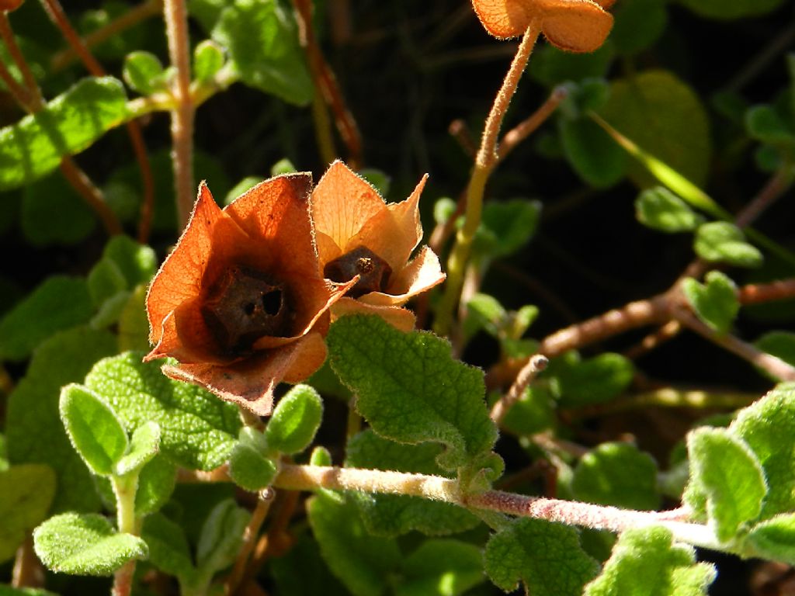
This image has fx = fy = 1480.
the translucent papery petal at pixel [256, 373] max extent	0.6 inches
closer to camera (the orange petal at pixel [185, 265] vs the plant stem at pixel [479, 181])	The orange petal
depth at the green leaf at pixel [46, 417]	7.1 inches
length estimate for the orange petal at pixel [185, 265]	0.6 inches
